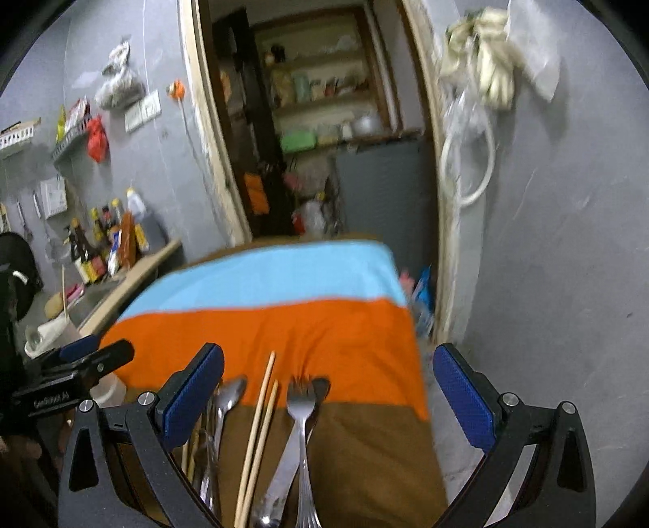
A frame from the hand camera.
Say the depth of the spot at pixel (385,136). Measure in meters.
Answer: It's roughly 1.008 meters from the lens.
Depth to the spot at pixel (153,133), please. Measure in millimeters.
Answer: It's 583 millimeters away.
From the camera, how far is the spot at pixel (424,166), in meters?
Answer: About 1.002 meters from the camera.
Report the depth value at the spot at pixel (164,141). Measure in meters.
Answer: I'd say 0.605 meters.
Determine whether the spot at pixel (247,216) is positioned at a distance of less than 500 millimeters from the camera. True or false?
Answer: false
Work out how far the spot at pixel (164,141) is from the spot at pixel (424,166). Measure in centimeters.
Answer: The distance is about 105.6 centimeters.
